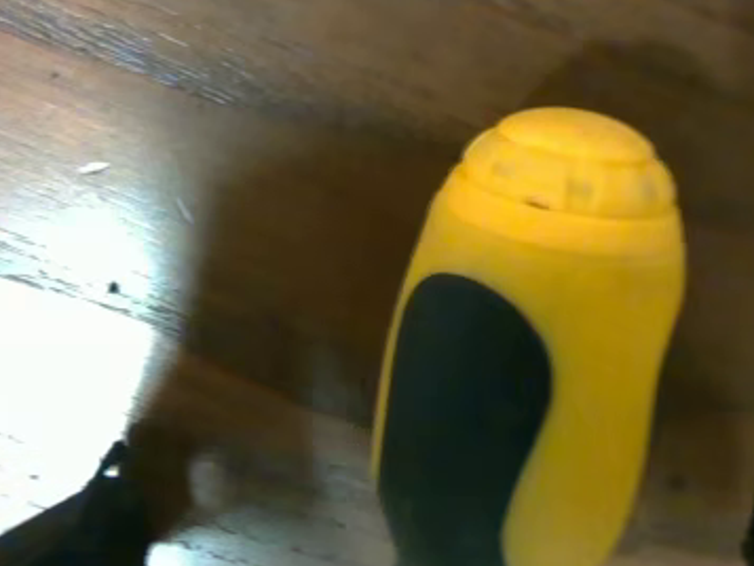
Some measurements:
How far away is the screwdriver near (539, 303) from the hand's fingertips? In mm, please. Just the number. 49
